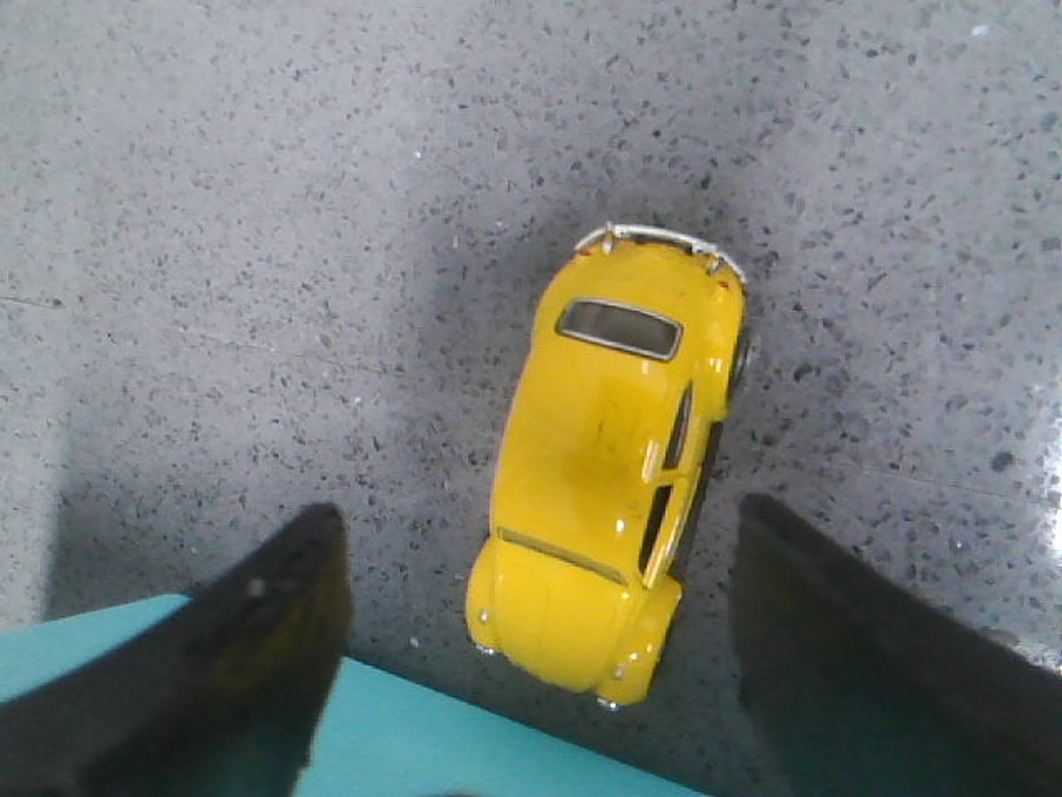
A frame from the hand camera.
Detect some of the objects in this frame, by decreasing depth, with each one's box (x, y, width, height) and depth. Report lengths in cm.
1. teal flat object: [0, 596, 699, 201]; 17.6 cm
2. yellow toy car: [466, 224, 279, 485]; 16.3 cm

